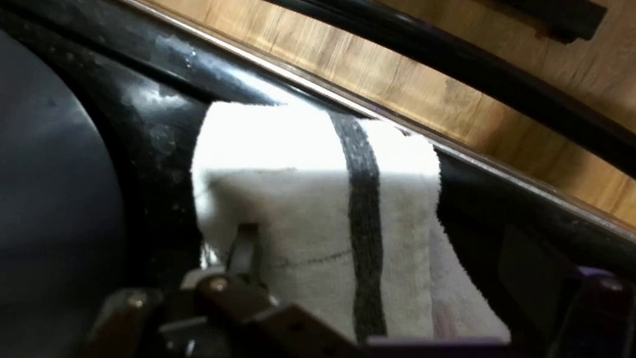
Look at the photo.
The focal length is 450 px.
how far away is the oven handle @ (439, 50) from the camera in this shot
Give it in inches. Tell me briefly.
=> Seen from the camera, the oven handle @ (439, 50) lies at a depth of 10.8 inches.
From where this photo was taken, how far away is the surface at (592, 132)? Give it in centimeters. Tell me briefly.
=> The camera is separated from the surface at (592, 132) by 29.1 centimeters.
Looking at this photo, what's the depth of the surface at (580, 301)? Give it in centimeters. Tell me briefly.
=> The surface at (580, 301) sits 10.5 centimeters from the camera.
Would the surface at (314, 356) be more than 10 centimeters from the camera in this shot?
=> No
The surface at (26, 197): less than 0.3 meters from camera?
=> Yes
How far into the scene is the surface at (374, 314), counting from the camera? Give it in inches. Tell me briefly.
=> The camera sees the surface at (374, 314) at a depth of 7.2 inches.
